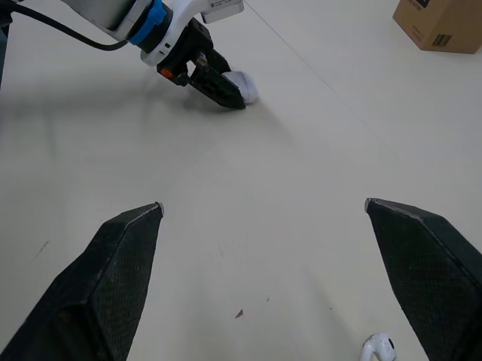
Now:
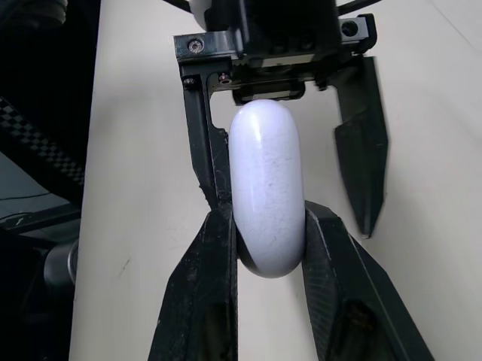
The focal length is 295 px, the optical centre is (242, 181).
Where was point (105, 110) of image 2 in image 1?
[16, 109]
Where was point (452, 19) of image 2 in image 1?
[317, 70]
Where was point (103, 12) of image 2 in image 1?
[13, 26]
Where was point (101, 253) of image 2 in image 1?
[11, 237]
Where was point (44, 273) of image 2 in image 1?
out of view
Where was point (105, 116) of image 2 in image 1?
[17, 114]
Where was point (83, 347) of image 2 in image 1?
out of view
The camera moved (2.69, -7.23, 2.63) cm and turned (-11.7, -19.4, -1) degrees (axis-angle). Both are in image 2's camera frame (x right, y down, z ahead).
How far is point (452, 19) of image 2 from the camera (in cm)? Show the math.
In image 1: (317, 70)
Lens distortion: small
Corrected for the turn = (317, 70) rotated by (11.7, 19.4, 1) degrees = (460, -32)
Parallax in y = -32 - 19 = -51 px
Pixels from centre = -32 - 181 = -213 px
Depth = (focal length · move down - pixels from centre · move ahead) / parallax = (295 · (-7.23) - (-213) · 2.63) / (-51) = (-2132.85 - (-560.19)) / (-51) = -1572.66 / (-51) = 30.8 cm
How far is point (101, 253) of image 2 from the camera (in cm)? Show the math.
In image 1: (11, 237)
Lens distortion: small
Corrected for the turn = (11, 237) rotated by (11.7, 19.4, 1) degrees = (144, 169)
Parallax in y = 169 - 253 = -84 px
Pixels from centre = 169 - 181 = -12 px
Depth = (focal length · move down - pixels from centre · move ahead) / parallax = (295 · (-7.23) - (-12) · 2.63) / (-84) = (-2132.85 - (-31.56)) / (-84) = -2101.29 / (-84) = 25.0 cm
